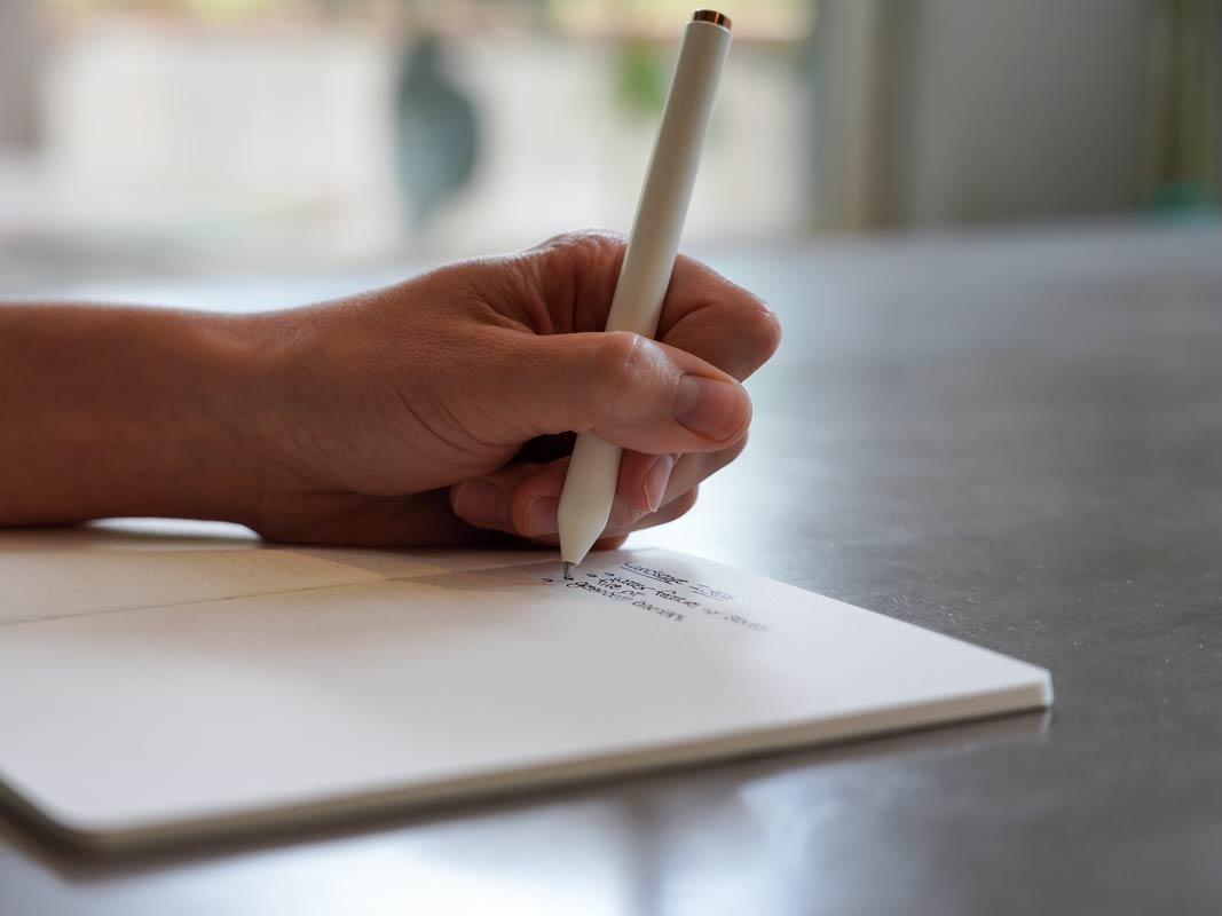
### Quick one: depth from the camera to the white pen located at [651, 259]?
23.2 inches

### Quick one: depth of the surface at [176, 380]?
24.8 inches

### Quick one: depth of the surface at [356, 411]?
23.4 inches

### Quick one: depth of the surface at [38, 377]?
25.2 inches

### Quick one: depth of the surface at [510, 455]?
23.9 inches

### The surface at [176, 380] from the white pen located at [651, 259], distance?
5.1 inches

